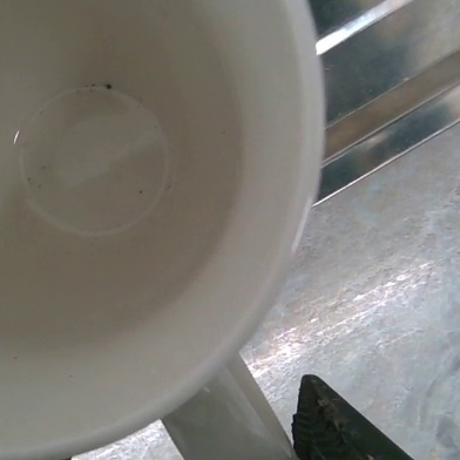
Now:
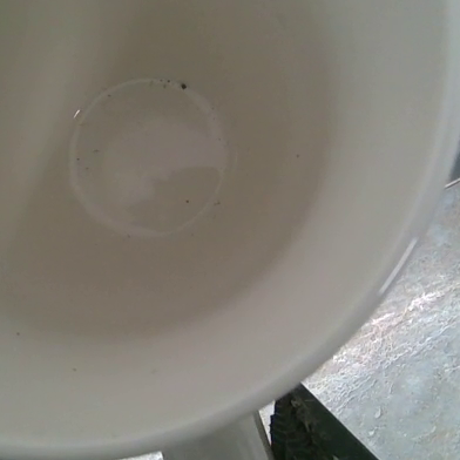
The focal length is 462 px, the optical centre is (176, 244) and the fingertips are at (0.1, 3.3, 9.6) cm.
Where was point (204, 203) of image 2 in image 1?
[157, 190]
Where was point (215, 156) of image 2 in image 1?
[155, 143]
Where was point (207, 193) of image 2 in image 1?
[156, 179]
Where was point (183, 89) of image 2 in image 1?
[108, 89]
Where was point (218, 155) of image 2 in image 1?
[158, 142]
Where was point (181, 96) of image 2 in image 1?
[108, 96]
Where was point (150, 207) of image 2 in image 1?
[108, 205]
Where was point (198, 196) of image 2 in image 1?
[150, 184]
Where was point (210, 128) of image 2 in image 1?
[143, 118]
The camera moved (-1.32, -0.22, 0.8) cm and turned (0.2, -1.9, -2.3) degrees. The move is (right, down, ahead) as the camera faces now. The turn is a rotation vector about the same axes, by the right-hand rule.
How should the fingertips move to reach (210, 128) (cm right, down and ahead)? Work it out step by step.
In image 1: (143, 118)
Lens distortion: small
With the camera's turn undone = (143, 118) rotated by (-0.2, 1.9, 2.3) degrees = (163, 119)
Parallax in x = 163 − 210 = -47 px
Pixels from centre = 163 − 176 = -13 px
Depth = (focal length × move right − pixels from centre × move ahead) ÷ parallax = (462 × (-1.32) − (-13) × 0.8) ÷ (-47) = (-609.84 − (-10.4)) ÷ (-47) = -599.44 ÷ (-47) = 12.8 cm
Right of the camera = (x − centre x) × depth ÷ focal length = (210 − 176) × 12.8 ÷ 462 = 0.9 cm
Down from the camera = (y − centre y) × depth ÷ focal length = (128 − 244) × 12.8 ÷ 462 = -3.2 cm
From the fingertips = (right, down, depth) − fingertips = (0.9, -3.2, 12.8) − (0.1, 3.3, 9.6) = (0.8, -6.5, 3.2) cm
Between the fingers? no
